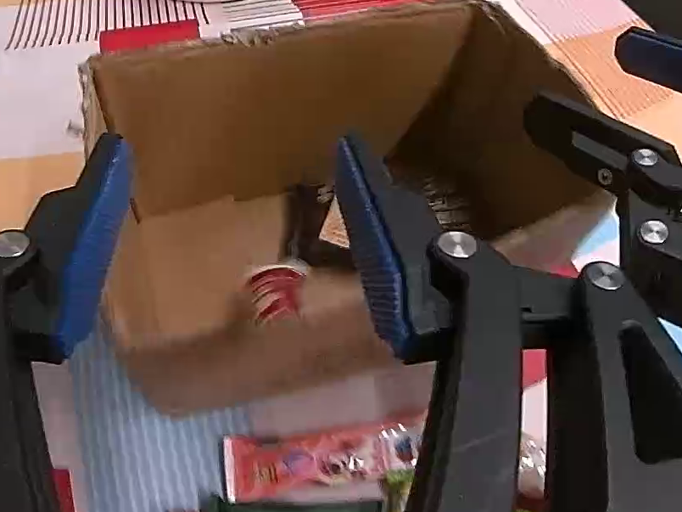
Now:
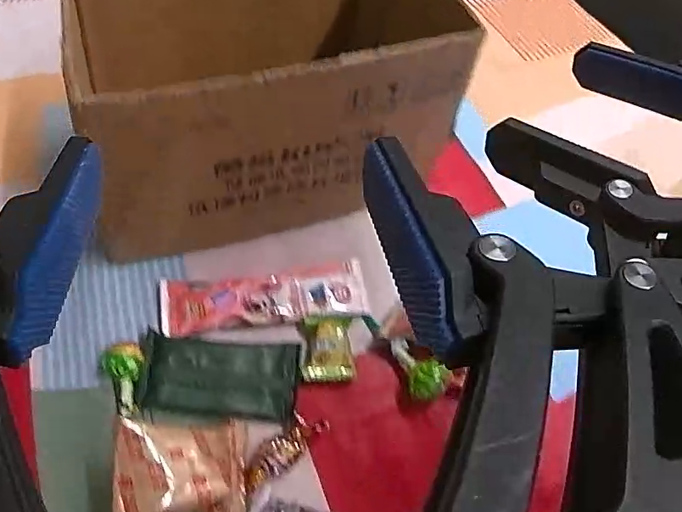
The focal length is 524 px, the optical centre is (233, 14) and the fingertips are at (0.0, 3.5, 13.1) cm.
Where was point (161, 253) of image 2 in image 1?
[224, 401]
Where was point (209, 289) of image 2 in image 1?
[282, 449]
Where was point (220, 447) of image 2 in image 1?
out of view
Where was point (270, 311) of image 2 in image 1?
[350, 470]
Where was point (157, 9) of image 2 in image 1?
[210, 116]
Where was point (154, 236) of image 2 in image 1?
[216, 379]
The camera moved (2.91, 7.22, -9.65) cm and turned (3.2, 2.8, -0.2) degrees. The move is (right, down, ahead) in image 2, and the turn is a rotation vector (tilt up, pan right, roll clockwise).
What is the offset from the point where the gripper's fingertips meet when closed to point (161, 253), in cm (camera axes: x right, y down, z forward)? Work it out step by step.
Match in image 1: (224, 401)
Lens distortion: too large to triangulate
Depth by eye: about 31.0 cm
Right of the camera: about -4.6 cm
Down from the camera: about 15.4 cm
Offset = (right, down, depth) - fingertips = (-4.6, 15.4, 31.0) - (0.0, 3.5, 13.1) = (-4.6, 11.9, 17.9) cm
Between the fingers? no
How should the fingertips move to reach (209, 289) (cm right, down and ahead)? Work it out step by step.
Match in image 1: (282, 449)
Lens distortion: too large to triangulate
Depth by eye: about 28.6 cm
Right of the camera: about -1.4 cm
Down from the camera: about 16.7 cm
Offset = (right, down, depth) - fingertips = (-1.4, 16.7, 28.6) - (0.0, 3.5, 13.1) = (-1.4, 13.2, 15.5) cm
Between the fingers? no
